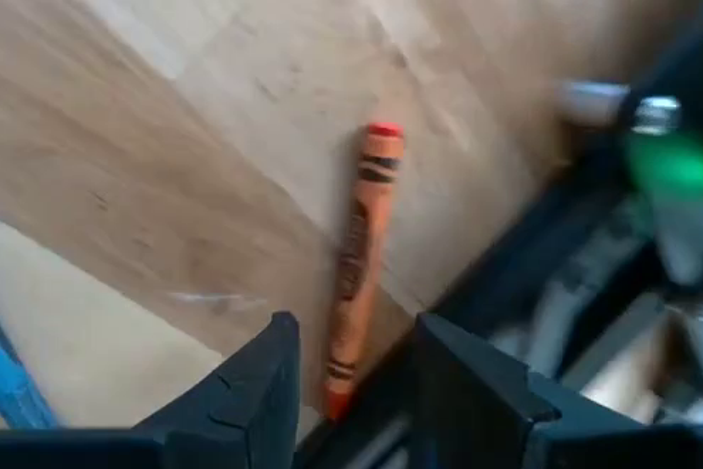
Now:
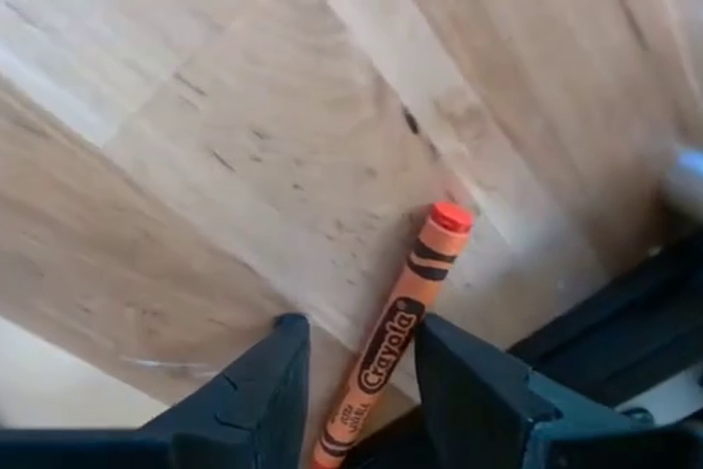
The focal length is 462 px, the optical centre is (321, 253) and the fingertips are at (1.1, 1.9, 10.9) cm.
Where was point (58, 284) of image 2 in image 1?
[119, 217]
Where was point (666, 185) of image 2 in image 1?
[563, 105]
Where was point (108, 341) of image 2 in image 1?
[156, 276]
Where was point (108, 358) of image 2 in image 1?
[155, 295]
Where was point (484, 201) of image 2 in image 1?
[452, 123]
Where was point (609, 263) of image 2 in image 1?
[537, 174]
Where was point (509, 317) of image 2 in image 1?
[472, 225]
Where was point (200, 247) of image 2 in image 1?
[245, 172]
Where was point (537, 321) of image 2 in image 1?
[493, 228]
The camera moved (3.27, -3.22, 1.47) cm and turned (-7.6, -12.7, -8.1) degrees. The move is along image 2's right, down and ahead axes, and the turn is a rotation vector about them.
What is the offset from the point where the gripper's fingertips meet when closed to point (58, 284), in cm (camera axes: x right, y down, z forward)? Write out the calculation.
Match in image 1: (119, 217)
Lens distortion: small
Without the rotation = (119, 217) rotated by (7.6, 12.7, 8.1) degrees = (239, 139)
Shift in x = 239 - 58 = 181 px
Pixels from centre = 239 - 321 = -82 px
Depth = (focal length · move right - pixels from centre · move ahead) / shift = (462 · 3.27 - (-82) · 1.47) / 181 = (1510.74 - (-120.54)) / 181 = 1631.28 / 181 = 9.0 cm
Right of the camera = (x - centre x) · depth / focal length = (58 - 321) · 9.0 / 462 = -5.1 cm
Down from the camera = (y - centre y) · depth / focal length = (284 - 253) · 9.0 / 462 = 0.6 cm
Offset = (right, down, depth) - fingertips = (-5.1, 0.6, 9.0) - (1.1, 1.9, 10.9) = (-6.2, -1.3, -1.9) cm
Between the fingers? no
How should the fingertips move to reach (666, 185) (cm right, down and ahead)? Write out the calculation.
Match in image 1: (563, 105)
Lens distortion: small
Without the rotation = (563, 105) rotated by (7.6, 12.7, 8.1) degrees = (762, 54)
Shift in y = 54 - 185 = -131 px
Pixels from centre = 54 - 253 = -199 px
Depth = (focal length · move down - pixels from centre · move ahead) / shift = (462 · (-3.22) - (-199) · 1.47) / (-131) = (-1487.64 - (-292.53)) / (-131) = -1195.11 / (-131) = 9.1 cm
Right of the camera = (x - centre x) · depth / focal length = (666 - 321) · 9.1 / 462 = 6.8 cm
Down from the camera = (y - centre y) · depth / focal length = (185 - 253) · 9.1 / 462 = -1.3 cm
Offset = (right, down, depth) - fingertips = (6.8, -1.3, 9.1) - (1.1, 1.9, 10.9) = (5.7, -3.2, -1.8) cm
Between the fingers? no
